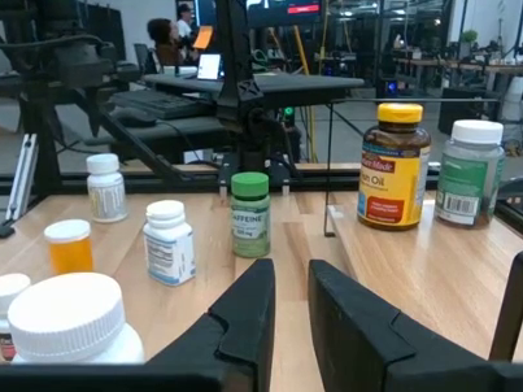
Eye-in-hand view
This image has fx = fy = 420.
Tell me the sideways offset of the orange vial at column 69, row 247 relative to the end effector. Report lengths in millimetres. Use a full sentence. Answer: Seen from the wrist camera, the orange vial at column 69, row 247 is offset from the fingertips by 200mm to the left.
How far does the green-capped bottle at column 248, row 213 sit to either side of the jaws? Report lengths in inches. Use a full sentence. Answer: The TCP must translate sideways to align with the green-capped bottle at column 248, row 213, by 0.8in to the left.
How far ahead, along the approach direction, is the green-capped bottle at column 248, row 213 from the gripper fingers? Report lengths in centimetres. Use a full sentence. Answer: The approach depth from the fingertips to the green-capped bottle at column 248, row 213 is about 36.3cm.
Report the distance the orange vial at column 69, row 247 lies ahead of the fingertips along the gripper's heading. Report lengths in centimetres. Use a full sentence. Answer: Along the gripper's pointing direction, the orange vial at column 69, row 247 lies ahead of the fingertips by 28.7cm.
